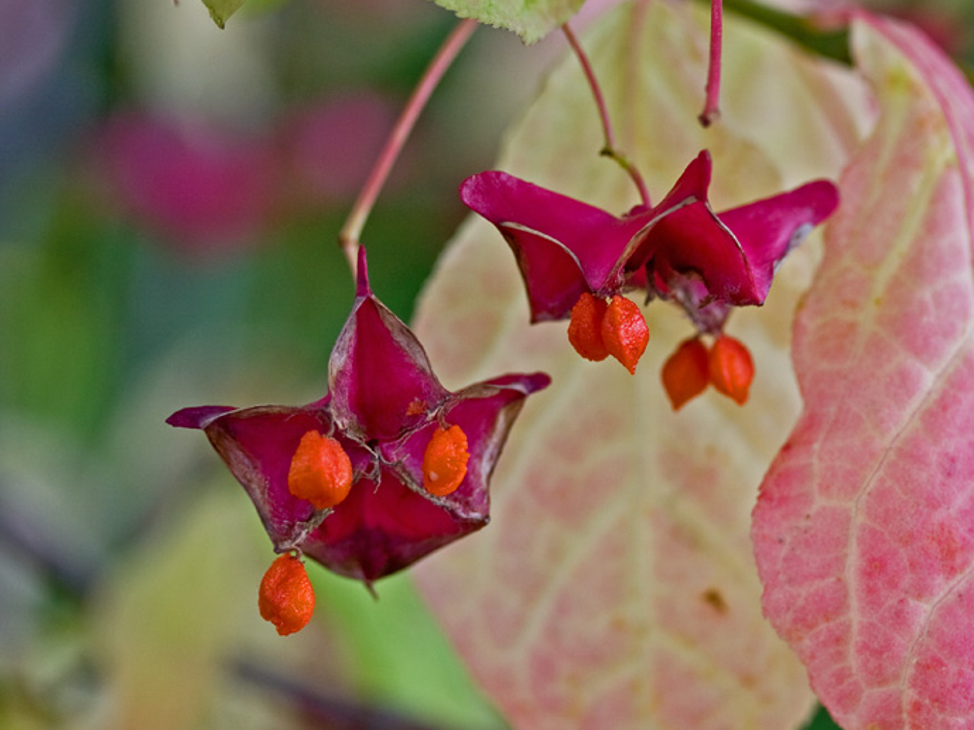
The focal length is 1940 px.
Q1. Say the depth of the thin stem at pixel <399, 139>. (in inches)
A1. Approximately 7.0 inches.

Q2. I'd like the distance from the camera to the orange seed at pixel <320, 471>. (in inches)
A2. Estimated at 6.0 inches.

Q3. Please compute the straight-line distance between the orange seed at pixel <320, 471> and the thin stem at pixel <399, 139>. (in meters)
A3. Straight line: 0.039 meters.

